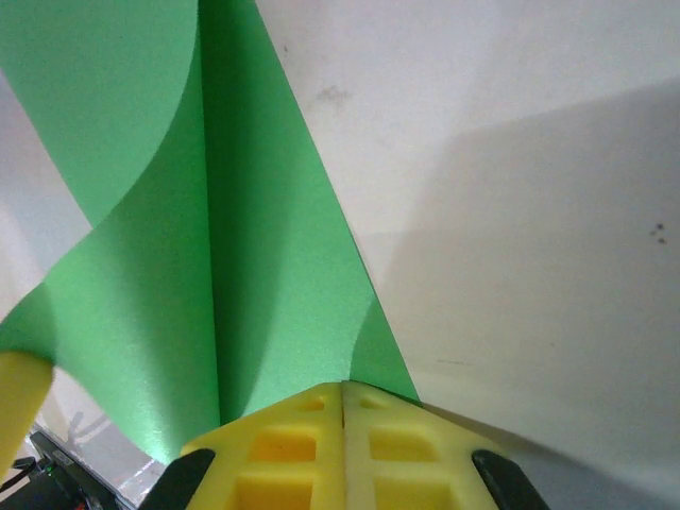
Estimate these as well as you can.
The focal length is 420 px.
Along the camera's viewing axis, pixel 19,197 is 17.6 centimetres out.
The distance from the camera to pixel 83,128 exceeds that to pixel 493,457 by 5.4 centimetres.
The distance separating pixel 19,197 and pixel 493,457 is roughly 20.3 centimetres.
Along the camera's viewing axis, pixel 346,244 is 7.4 centimetres out.
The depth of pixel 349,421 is 7.2 centimetres.
